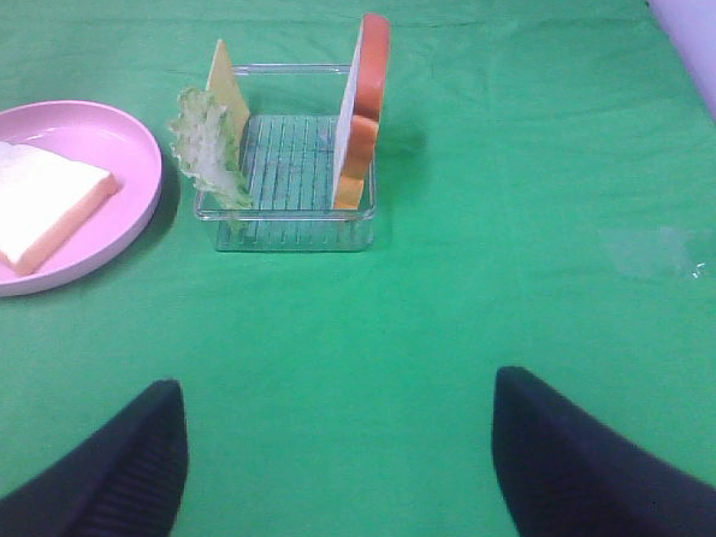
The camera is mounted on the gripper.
Only counting the approach direction, the bread slice near (19,199) is forward of the fingertip plane by 35.6 centimeters.
The TCP must translate sideways to align with the bread slice near (19,199), by 23.2 centimeters to the left.
